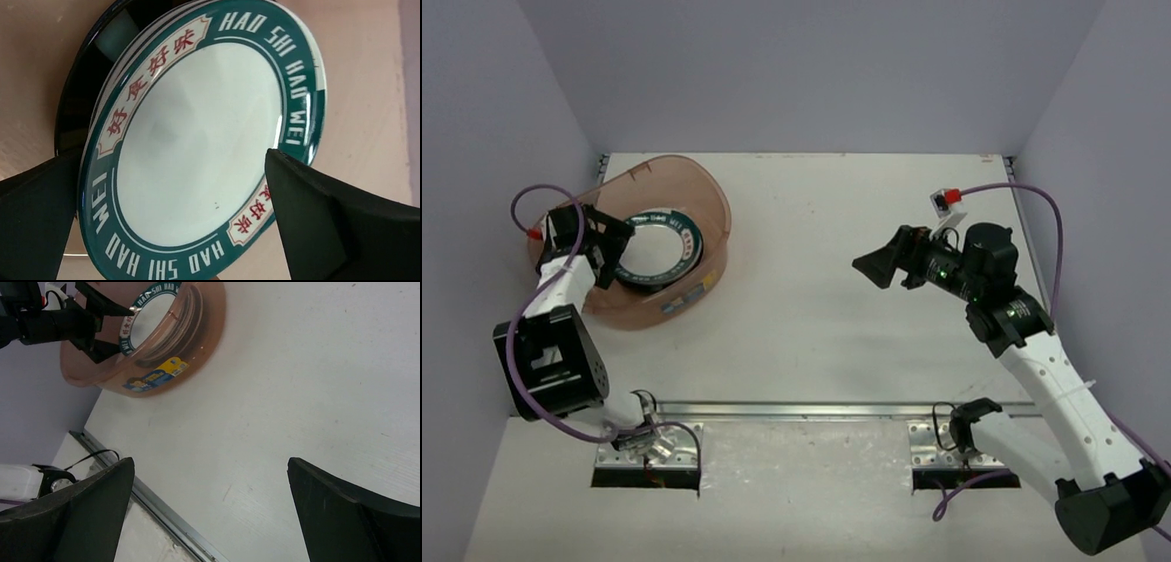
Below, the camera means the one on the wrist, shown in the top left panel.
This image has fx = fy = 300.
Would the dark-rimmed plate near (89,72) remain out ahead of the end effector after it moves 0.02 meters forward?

yes

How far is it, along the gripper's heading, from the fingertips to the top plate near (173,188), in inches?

The top plate near (173,188): 0.6 inches.

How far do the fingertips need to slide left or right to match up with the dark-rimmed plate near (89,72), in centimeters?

Approximately 4.8 centimeters to the left.

